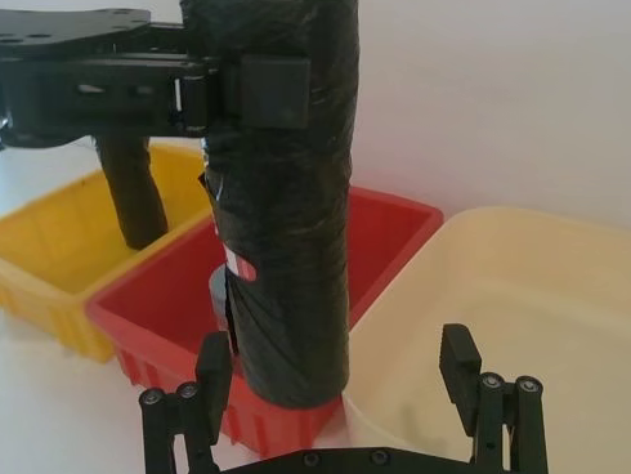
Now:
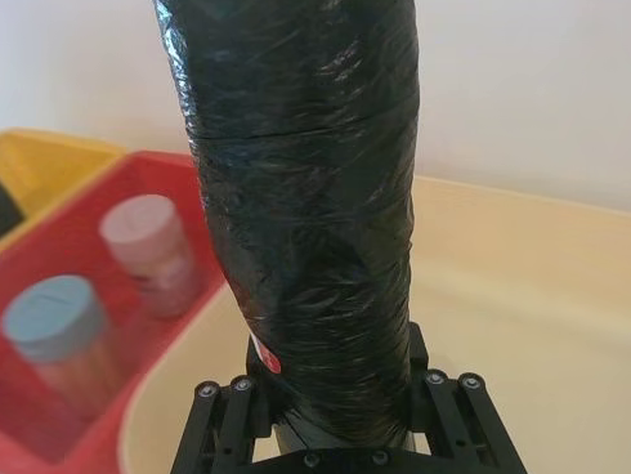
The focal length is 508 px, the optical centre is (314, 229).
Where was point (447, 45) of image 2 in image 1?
[519, 103]
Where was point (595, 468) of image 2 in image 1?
out of view
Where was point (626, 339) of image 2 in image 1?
out of view
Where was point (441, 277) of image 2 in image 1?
[493, 294]
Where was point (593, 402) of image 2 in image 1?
[628, 401]
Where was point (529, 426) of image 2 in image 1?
[578, 415]
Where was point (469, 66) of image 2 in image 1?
[535, 122]
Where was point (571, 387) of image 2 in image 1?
[609, 388]
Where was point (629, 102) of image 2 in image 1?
out of view
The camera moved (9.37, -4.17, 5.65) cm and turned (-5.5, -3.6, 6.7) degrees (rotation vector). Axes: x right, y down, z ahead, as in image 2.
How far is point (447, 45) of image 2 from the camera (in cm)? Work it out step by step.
Match in image 1: (519, 103)
Lens distortion: small
Without the rotation = (519, 103) rotated by (5.5, 3.6, -6.7) degrees = (544, 19)
Shift in x = 544 - 447 = 97 px
Pixels from centre = 544 - 314 = 230 px
Depth = (focal length * move right - pixels from centre * move ahead) / shift = (508 * 9.37 - 230 * 5.65) / 97 = (4759.96 - 1299.5) / 97 = 3460.46 / 97 = 35.7 cm
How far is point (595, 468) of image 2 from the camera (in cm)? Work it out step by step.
Match in image 1: out of view, so can't triangulate
Depth ≈ 27.0 cm
